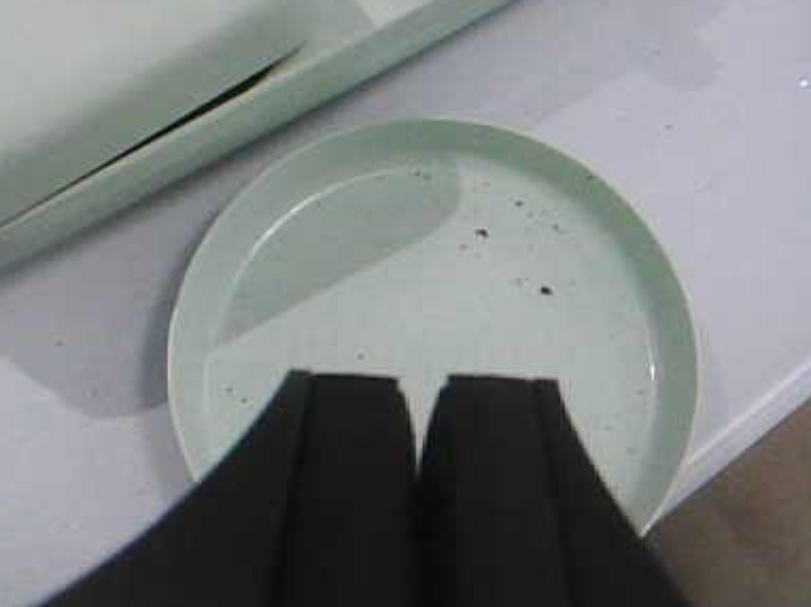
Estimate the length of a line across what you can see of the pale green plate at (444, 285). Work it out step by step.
True size ≈ 18.4 cm
Opposite edges: (182, 284), (694, 342)
Apparent size = √((694 − 182)² + (342 − 284)²) = 515 px
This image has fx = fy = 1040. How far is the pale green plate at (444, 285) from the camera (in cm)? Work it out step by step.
Depth = focal length × true size / apparent size = 1040 × 18.4 / 515 = 37.2 cm
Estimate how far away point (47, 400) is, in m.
0.369
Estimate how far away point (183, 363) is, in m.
0.362
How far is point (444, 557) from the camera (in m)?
0.086
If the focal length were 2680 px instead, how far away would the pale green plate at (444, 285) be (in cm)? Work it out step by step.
Depth = focal length × true size / apparent size = 2680 × 18.4 / 515 = 95.8 cm
